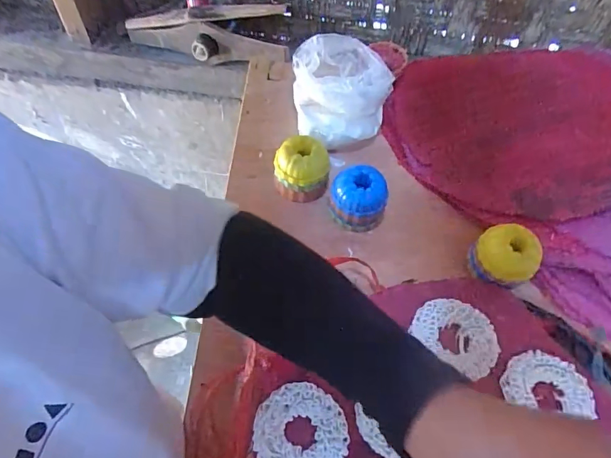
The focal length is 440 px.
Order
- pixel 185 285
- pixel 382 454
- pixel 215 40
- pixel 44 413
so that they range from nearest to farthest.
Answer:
pixel 44 413 → pixel 185 285 → pixel 382 454 → pixel 215 40

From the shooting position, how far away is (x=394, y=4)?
2.529ft

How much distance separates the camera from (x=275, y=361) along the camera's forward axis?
15.49 inches

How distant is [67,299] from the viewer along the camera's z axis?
0.24 meters

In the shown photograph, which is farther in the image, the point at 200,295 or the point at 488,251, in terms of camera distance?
the point at 488,251

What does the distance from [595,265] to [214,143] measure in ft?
2.36

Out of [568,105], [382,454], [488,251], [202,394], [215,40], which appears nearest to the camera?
[382,454]

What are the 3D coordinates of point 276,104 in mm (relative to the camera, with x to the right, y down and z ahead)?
(-39, -166, 580)

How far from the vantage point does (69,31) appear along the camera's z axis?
0.79 m

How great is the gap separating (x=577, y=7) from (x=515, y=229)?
0.54 metres

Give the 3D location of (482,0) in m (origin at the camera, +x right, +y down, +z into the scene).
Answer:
(0.303, -0.390, 0.746)

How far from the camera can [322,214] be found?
506 millimetres

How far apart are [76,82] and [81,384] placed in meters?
0.78

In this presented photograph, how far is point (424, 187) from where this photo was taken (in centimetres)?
51.6

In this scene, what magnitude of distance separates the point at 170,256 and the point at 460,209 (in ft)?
1.14

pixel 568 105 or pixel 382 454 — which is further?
pixel 568 105

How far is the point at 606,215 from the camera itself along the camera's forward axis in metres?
0.48

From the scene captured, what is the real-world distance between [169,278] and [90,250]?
2.10 inches

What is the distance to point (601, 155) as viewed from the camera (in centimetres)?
52.6

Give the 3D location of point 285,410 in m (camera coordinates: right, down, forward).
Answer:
(-0.016, 0.150, 0.362)

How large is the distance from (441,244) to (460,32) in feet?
1.67

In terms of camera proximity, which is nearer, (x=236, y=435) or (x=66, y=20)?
(x=236, y=435)

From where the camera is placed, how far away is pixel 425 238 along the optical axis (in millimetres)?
484
